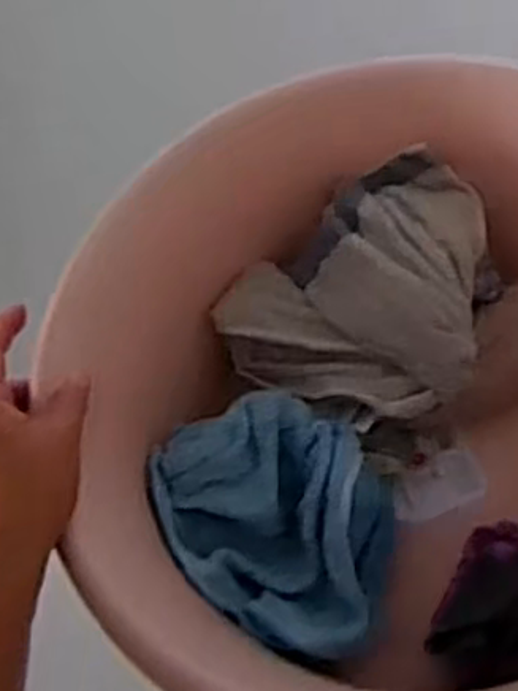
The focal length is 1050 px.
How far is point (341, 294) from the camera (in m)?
0.67
